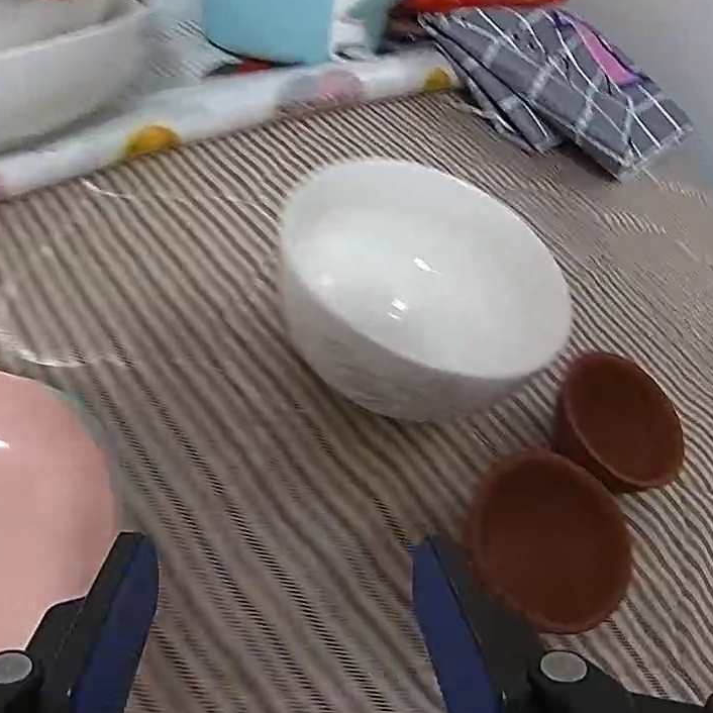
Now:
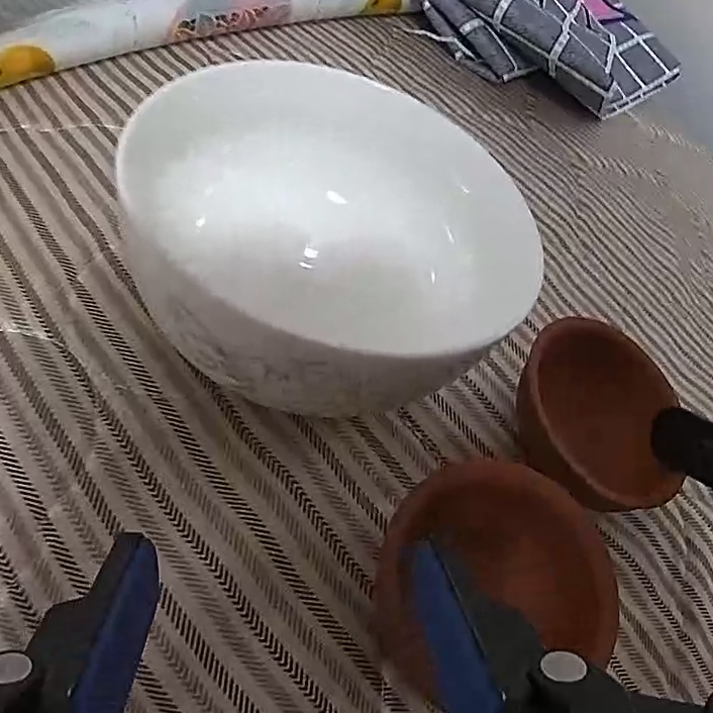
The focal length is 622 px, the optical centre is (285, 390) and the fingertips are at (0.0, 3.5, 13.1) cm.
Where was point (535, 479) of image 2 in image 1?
[569, 464]
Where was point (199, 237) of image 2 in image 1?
[329, 288]
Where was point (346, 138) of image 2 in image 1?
[428, 219]
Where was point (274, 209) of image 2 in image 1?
[376, 271]
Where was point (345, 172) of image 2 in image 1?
[424, 244]
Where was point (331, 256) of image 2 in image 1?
[415, 305]
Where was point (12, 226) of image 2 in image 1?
[166, 276]
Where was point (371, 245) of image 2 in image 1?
[444, 297]
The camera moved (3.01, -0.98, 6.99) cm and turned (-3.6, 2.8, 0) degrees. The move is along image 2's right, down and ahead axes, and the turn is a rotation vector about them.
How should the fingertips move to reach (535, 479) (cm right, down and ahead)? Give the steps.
Match in image 1: (569, 464)
Lens distortion: large, but it mostly cancels out here
Corrected for the turn = (569, 464) rotated by (3.6, -2.8, 0) degrees = (532, 423)
Parallax in y = 423 - 479 = -56 px
Pixels from centre = 423 - 390 = 33 px
Depth = (focal length · move down - pixels from centre · move ahead) / parallax = (622 · (-0.98) - 33 · 6.99) / (-56) = (-609.56 - 230.67) / (-56) = -840.23 / (-56) = 15.0 cm
Right of the camera ≈ 6.4 cm
Down from the camera ≈ 2.3 cm
From the fingertips = (right, down, depth) - fingertips = (6.4, 2.3, 15.0) - (0.0, 3.5, 13.1) = (6.4, -1.2, 1.9) cm
Between the fingers? no
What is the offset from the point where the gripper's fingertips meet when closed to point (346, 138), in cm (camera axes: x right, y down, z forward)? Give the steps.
Match in image 1: (428, 219)
Lens distortion: large, but it mostly cancels out here
Corrected for the turn = (428, 219) rotated by (3.6, -2.8, 0) degrees = (399, 178)
Parallax in x = 399 - 346 = 53 px
Pixels from centre = 399 - 285 = 114 px
Depth = (focal length · move right - pixels from centre · move ahead) / parallax = (622 · 3.01 - 114 · 6.99) / 53 = (1872.22 - 796.86) / 53 = 1075.36 / 53 = 20.3 cm
Right of the camera ≈ 2.1 cm
Down from the camera ≈ -8.7 cm
From the fingertips = (right, down, depth) - fingertips = (2.1, -8.7, 20.3) - (0.0, 3.5, 13.1) = (2.1, -12.2, 7.2) cm
Between the fingers? no
